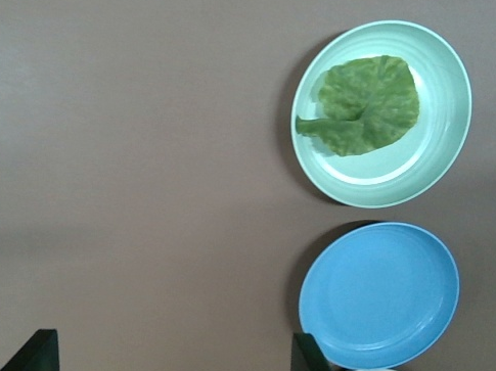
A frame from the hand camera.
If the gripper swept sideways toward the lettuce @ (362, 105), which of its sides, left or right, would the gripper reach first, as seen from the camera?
Left
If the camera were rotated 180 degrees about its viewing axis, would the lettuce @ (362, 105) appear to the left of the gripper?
Yes
